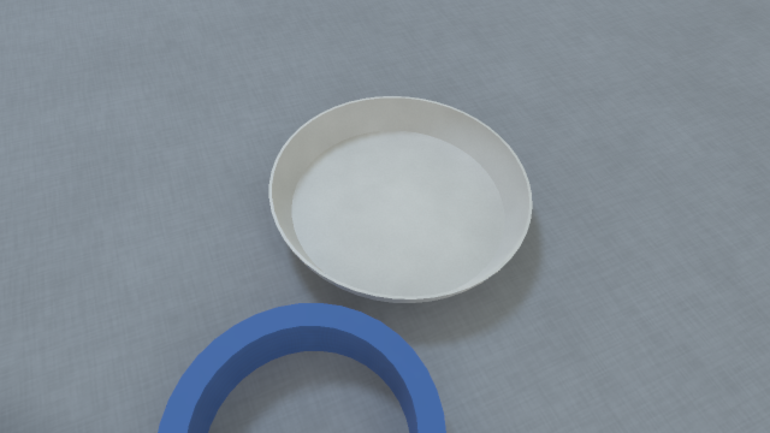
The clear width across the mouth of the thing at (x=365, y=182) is 12.0 cm.
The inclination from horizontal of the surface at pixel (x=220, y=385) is 90 degrees.
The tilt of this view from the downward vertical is 37 degrees.
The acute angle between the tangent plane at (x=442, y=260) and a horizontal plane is 0 degrees.
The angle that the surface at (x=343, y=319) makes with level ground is 0 degrees.
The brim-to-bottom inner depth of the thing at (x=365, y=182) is 1.7 cm.
